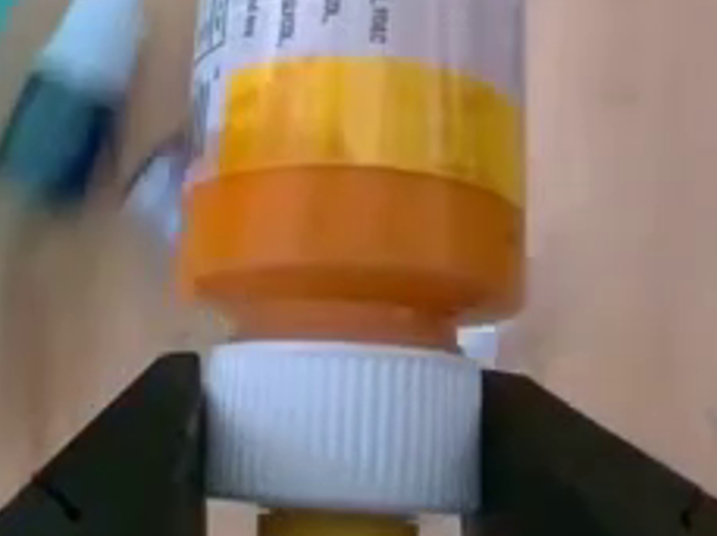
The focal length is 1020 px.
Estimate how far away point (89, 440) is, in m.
0.083
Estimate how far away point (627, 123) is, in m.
0.198
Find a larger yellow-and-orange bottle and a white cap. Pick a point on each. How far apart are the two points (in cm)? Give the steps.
Larger yellow-and-orange bottle: at (352, 208), depth ≈ 9.0 cm
White cap: at (345, 421), depth ≈ 8.9 cm
Gap across the image ≈ 1.9 cm
Depth gap = 9.0 - 8.9 = 0.1 cm
Distance = sqrt(gap across the image^2 + depth gap^2) = sqrt(1.9^2 + 0.1^2) = 1.9 cm
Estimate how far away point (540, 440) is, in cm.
8.6
